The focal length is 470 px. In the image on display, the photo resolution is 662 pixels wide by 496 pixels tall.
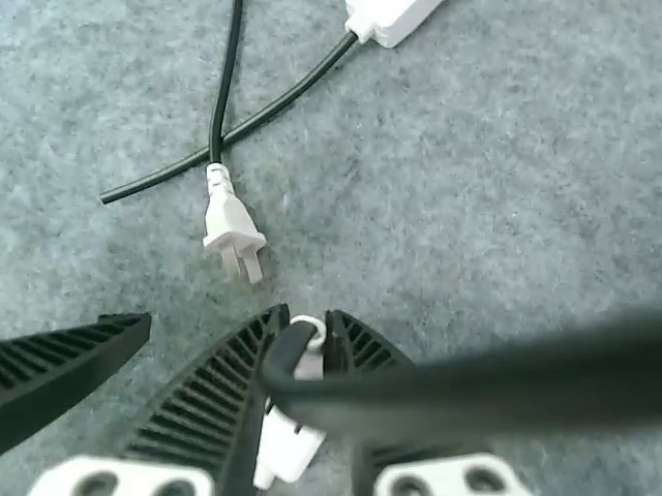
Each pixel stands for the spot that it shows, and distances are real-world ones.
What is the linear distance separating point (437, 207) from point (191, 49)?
0.142m

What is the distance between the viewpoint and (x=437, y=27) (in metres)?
0.214

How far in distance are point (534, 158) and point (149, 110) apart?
0.175 metres

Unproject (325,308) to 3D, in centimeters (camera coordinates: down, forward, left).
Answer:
(2.6, 18.8, 0.0)

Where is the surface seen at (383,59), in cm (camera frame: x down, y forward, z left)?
(-8.4, 21.3, -2.6)

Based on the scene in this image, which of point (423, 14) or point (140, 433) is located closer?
point (140, 433)

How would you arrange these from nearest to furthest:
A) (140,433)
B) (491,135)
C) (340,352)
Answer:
(140,433)
(340,352)
(491,135)

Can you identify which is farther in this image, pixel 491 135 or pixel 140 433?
pixel 491 135

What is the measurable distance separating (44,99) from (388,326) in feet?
0.663

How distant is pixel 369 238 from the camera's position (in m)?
0.193

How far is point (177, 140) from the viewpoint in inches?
8.58

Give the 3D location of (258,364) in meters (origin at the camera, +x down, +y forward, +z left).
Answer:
(0.027, 0.105, 0.015)

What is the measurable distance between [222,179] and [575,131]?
148 mm

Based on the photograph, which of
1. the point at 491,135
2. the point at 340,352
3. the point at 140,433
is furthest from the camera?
the point at 491,135

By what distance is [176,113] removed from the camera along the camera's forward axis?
222mm

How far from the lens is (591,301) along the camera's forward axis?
0.176 meters

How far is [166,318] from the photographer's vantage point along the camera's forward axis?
0.646 ft

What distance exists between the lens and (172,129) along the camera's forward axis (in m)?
0.220

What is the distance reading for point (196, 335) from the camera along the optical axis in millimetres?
193

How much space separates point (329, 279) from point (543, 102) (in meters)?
0.116

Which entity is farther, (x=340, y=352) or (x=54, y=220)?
(x=54, y=220)

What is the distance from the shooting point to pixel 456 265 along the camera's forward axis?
186 mm

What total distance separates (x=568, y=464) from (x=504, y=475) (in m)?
0.112
